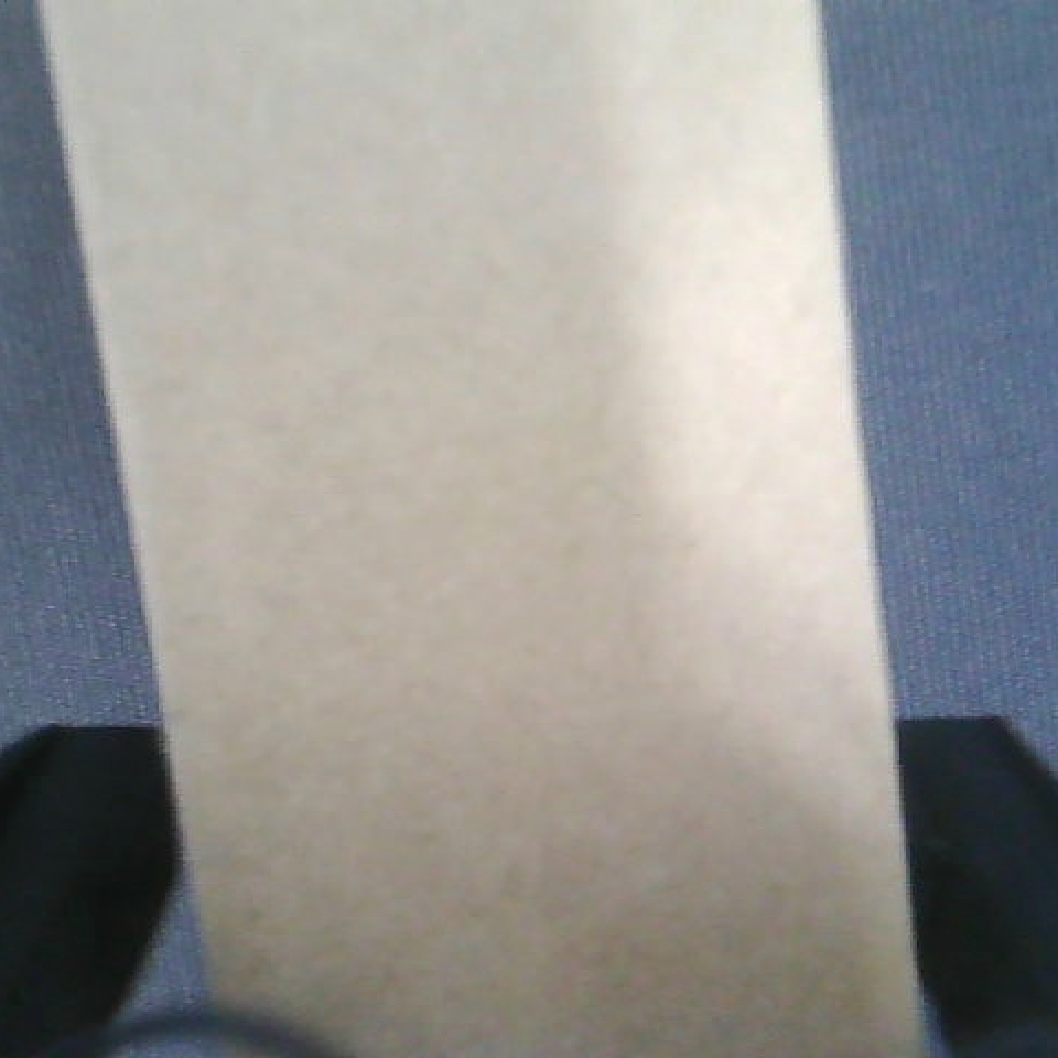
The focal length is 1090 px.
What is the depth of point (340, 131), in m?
0.073
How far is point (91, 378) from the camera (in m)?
0.234
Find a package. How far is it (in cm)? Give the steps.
Pixel: (492, 483)
Edges: (140, 565), (865, 488)
Apparent size = √((865 − 140)² + (565 − 488)²) = 729 px
Real size ≈ 5.0 cm
Distance = focal length × real size / apparent size = 1090 × 5.0 / 729 = 7.5 cm
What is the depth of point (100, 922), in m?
0.081
